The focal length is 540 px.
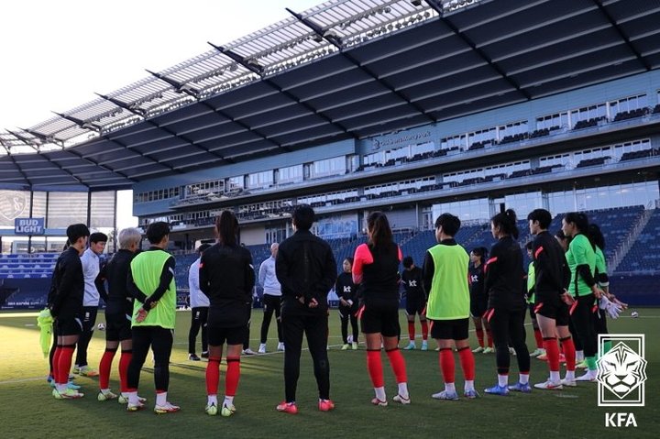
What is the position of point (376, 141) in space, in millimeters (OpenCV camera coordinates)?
(4168, -7016, 48281)

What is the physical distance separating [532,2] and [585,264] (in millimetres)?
27666

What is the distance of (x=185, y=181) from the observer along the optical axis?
202ft

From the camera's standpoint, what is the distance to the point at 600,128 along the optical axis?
36.1 m

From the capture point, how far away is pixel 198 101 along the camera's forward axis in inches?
1729

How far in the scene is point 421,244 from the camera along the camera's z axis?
42.0 m

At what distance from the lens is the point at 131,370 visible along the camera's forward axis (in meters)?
5.57

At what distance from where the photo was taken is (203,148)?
176 ft

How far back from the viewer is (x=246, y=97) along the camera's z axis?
140 ft

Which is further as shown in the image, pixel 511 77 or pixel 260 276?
pixel 511 77

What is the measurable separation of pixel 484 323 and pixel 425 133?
119ft

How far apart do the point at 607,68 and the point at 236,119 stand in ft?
93.9

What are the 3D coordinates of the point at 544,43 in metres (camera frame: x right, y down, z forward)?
(13.25, -10.85, 33.06)

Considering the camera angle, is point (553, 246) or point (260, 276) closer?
point (553, 246)

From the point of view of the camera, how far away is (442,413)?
5188mm

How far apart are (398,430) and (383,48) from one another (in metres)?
33.5

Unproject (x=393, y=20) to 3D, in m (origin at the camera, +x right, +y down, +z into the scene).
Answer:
(4.04, -12.61, 34.00)

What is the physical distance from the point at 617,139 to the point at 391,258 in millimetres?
37244

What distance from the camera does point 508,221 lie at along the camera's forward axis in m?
6.43

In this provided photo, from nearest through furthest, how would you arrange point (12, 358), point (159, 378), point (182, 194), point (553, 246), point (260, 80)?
point (159, 378), point (553, 246), point (12, 358), point (260, 80), point (182, 194)

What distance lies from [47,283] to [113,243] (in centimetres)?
2962

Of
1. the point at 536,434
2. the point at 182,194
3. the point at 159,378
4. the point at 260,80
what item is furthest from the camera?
the point at 182,194

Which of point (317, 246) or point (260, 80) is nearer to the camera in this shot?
point (317, 246)
